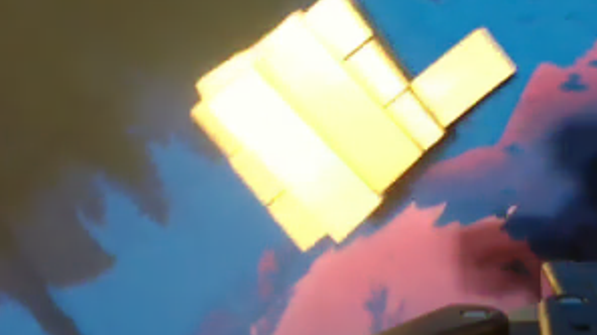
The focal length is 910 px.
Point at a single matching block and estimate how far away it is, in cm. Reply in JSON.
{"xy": [464, 77], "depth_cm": 40.2}
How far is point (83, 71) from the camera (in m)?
0.440
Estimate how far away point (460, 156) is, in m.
0.444
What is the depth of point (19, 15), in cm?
43.9
